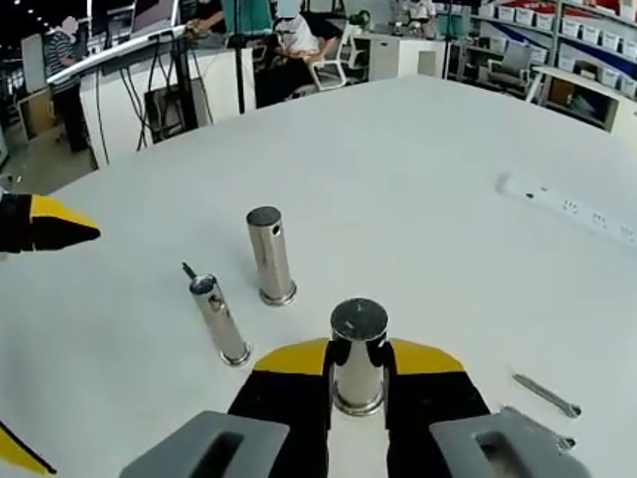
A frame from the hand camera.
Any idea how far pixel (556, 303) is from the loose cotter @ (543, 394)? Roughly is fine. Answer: ~0.08 m
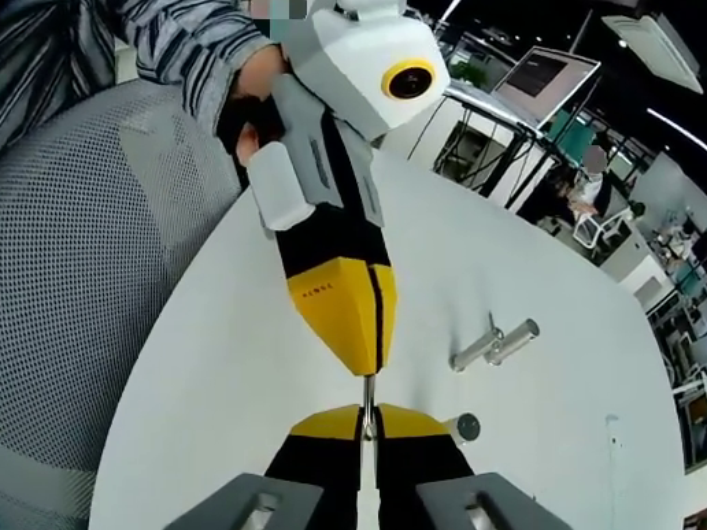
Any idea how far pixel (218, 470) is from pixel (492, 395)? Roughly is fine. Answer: ~0.25 m
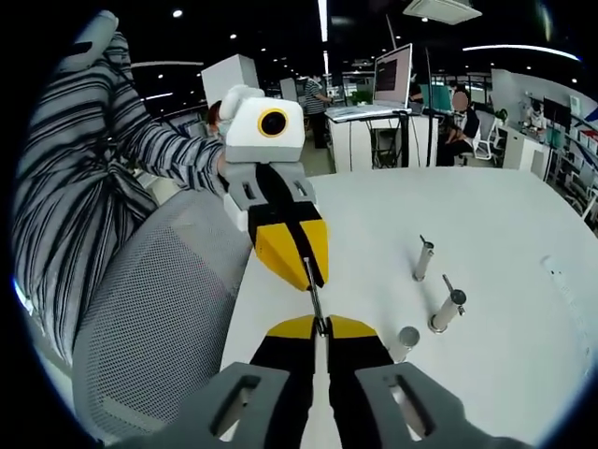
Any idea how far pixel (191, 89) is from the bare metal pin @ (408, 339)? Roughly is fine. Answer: ~5.47 m
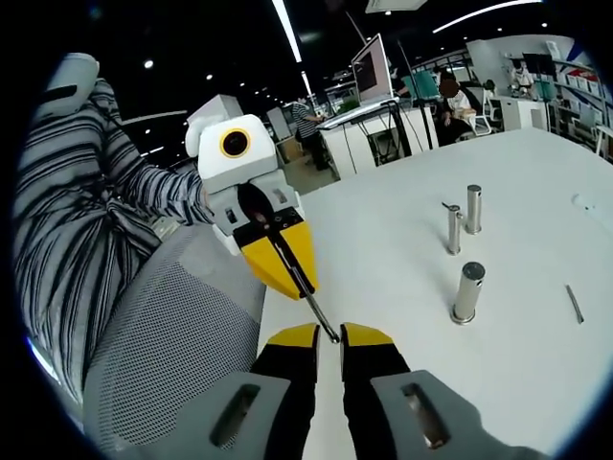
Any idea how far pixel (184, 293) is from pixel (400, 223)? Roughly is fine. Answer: ~0.33 m
